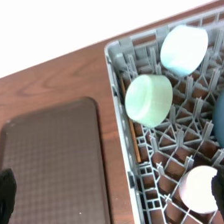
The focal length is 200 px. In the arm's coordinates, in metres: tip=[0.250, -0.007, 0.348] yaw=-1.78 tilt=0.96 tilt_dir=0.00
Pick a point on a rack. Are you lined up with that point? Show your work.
Rack: pixel (125, 133)
Going straight down, the gripper lands at: (162, 213)
Error right in the picture ≈ -0.056 m
Error up in the picture ≈ 0.148 m
Picture right, in the arm's axes = (cos(yaw), sin(yaw)) = (cos(-1.78), sin(-1.78)) = (-0.208, -0.978)
Picture up, in the arm's axes = (-sin(yaw), cos(yaw)) = (0.978, -0.208)
Move = error right × picture right + error up × picture up = -0.056 × (-0.208, -0.978) + 0.148 × (0.978, -0.208) = (0.156, 0.024) m
Goal = tip + move = (0.250, -0.007) + (0.156, 0.024) = (0.406, 0.017) m
Length of the move = √(0.156² + 0.024²) = 0.158 m
Lined up (within 0.02 m)? 0.158 ≥ 0.02, so no
